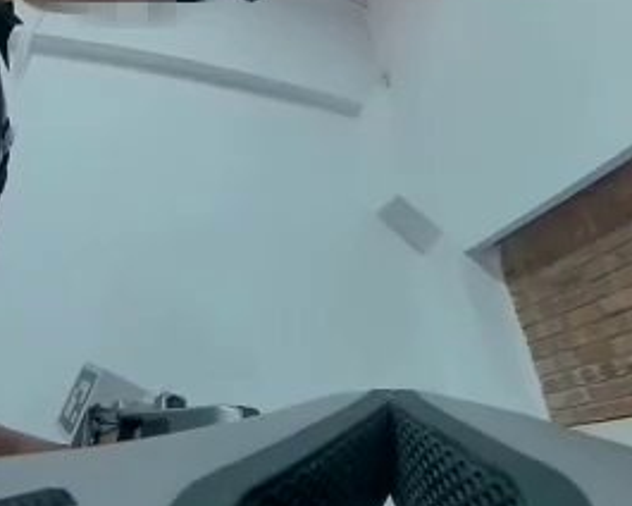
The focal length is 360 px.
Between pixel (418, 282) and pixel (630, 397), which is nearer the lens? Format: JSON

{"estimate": "pixel (630, 397)"}

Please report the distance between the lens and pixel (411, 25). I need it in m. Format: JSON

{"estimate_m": 1.42}

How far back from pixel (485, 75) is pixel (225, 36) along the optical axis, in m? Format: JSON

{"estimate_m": 0.22}

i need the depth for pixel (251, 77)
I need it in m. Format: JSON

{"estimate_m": 1.27}

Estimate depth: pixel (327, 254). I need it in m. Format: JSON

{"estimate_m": 1.14}

